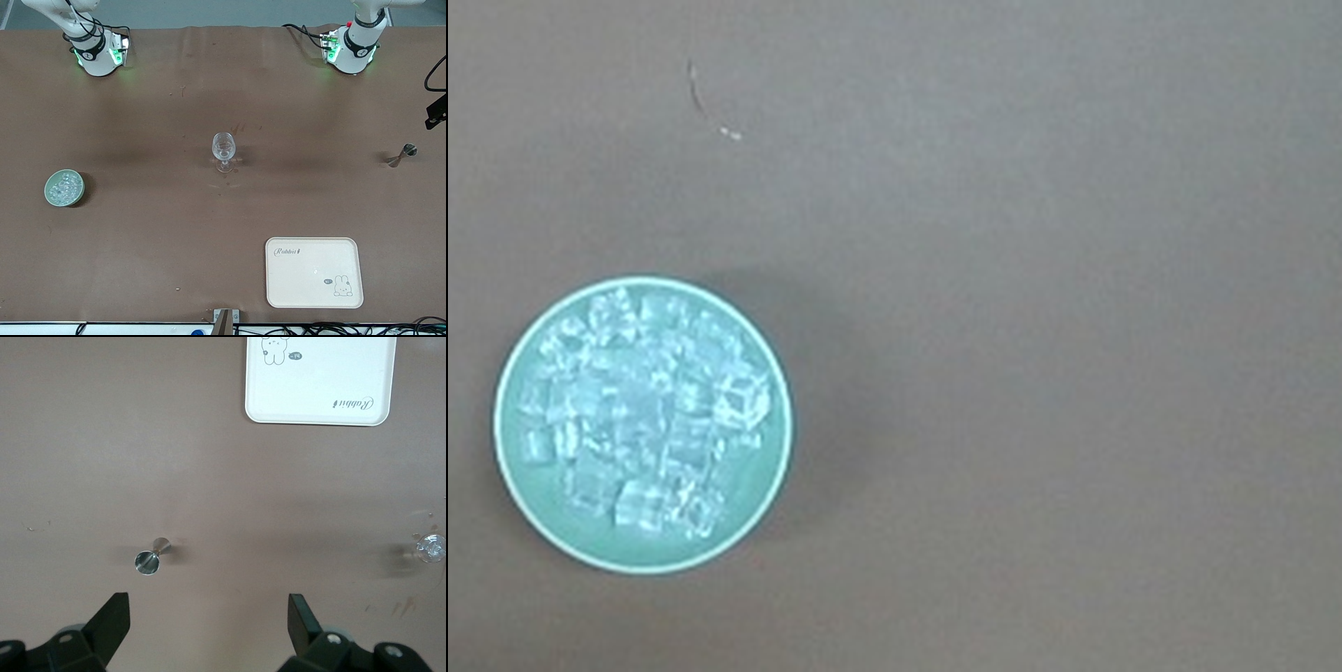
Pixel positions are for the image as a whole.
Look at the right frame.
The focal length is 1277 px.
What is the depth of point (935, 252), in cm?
61.6
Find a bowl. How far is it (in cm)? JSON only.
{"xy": [646, 426], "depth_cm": 59.6}
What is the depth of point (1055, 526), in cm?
63.0
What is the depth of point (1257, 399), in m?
0.620
